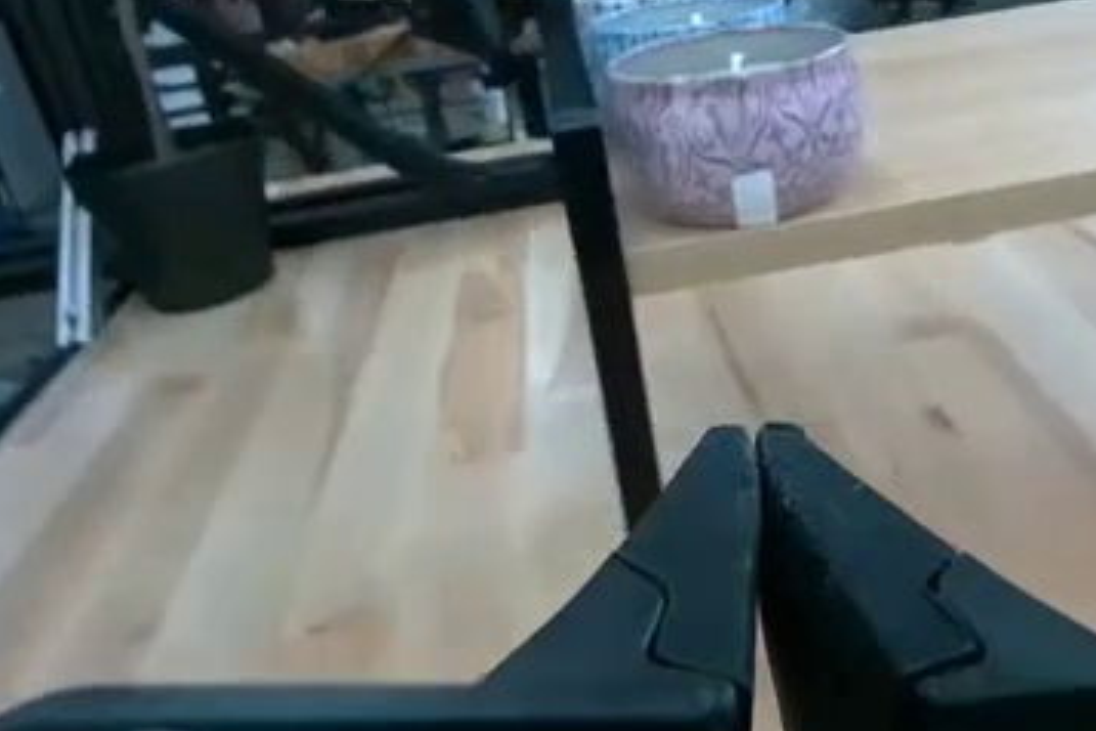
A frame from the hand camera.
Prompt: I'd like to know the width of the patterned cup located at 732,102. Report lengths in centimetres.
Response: about 5.4 cm

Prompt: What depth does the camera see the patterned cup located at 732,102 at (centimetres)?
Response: about 21.3 cm

